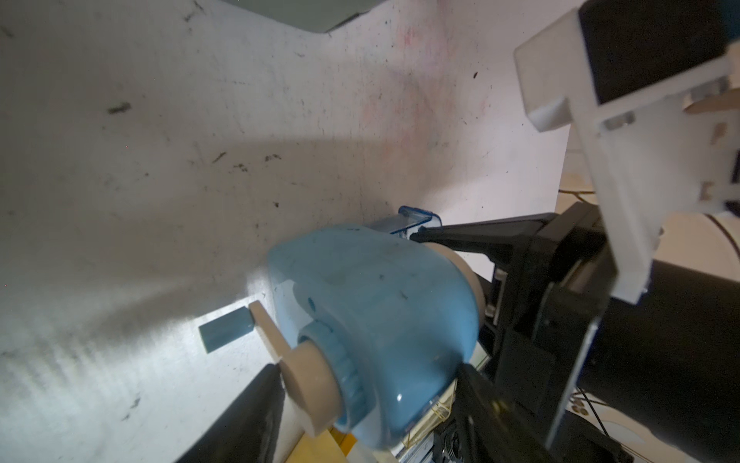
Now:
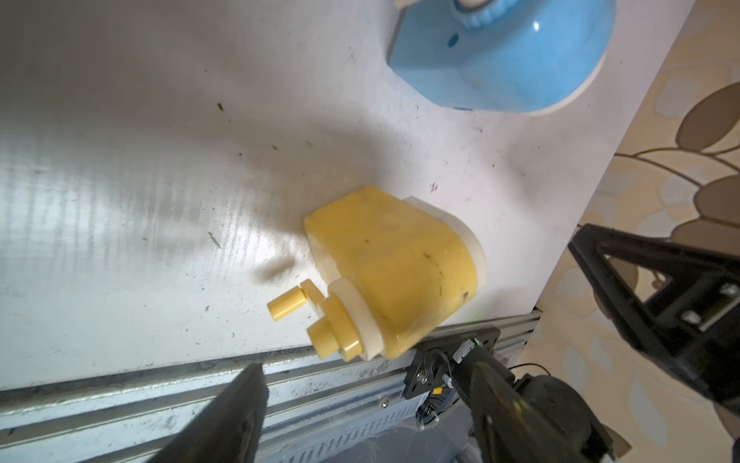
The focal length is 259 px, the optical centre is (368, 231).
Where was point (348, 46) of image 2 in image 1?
[231, 370]
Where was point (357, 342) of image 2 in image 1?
moved
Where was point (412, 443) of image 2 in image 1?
out of view
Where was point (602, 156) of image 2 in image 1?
[558, 136]
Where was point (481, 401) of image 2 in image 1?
on the gripper
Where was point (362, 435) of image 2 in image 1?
out of view
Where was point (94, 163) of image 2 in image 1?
out of view
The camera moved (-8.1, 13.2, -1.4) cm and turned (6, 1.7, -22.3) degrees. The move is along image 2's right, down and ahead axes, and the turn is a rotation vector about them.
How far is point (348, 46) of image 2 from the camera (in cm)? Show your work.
Same point in image 1: (231, 370)
Lens distortion: small, but non-square pixels can throw off triangulation
Depth by eye ≈ 13.1 cm
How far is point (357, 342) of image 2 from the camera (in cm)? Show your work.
Same point in image 1: it moved, so can't triangulate
Depth by eye ≈ 10.0 cm
